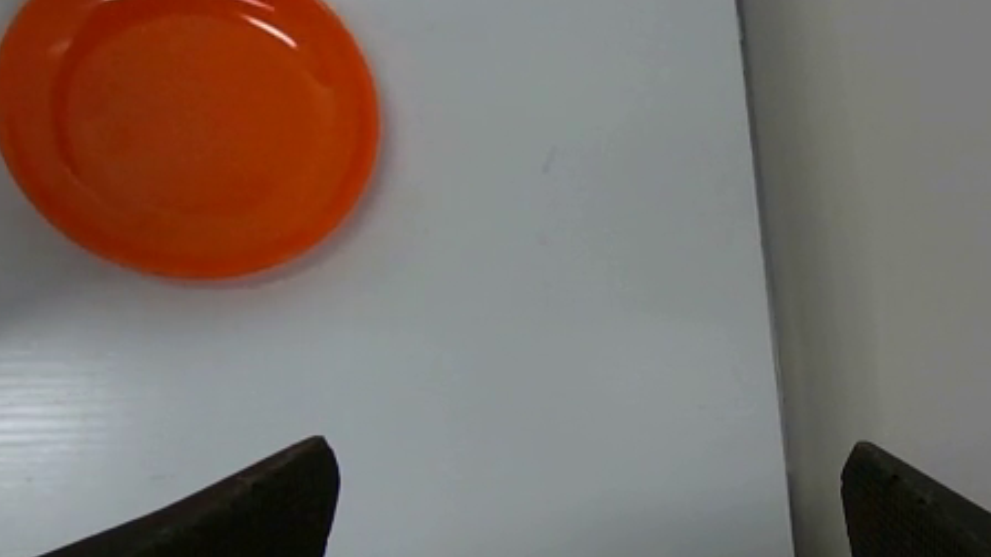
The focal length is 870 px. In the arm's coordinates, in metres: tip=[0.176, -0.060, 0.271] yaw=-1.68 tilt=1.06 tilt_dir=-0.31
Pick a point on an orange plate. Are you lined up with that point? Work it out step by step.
Orange plate: at (186, 118)
Spot straight below the gripper: (415, 471)
Gap right in the picture ≈ -0.105 m
Gap up in the picture ≈ 0.151 m
Picture right, in the arm's axes = (cos(yaw), sin(yaw)) = (cos(-1.68), sin(-1.68)) = (-0.109, -0.994)
Picture up, in the arm's axes = (-sin(yaw), cos(yaw)) = (0.994, -0.109)
Move = gap right · picture right + gap up · picture up = -0.105 · (-0.109, -0.994) + 0.151 · (0.994, -0.109) = (0.162, 0.088) m
New position = tip + move = (0.176, -0.060) + (0.162, 0.088) = (0.338, 0.028) m
Distance to move = √(0.162² + 0.088²) = 0.184 m
Lined up (within 0.02 m)? 0.184 ≥ 0.02, so no
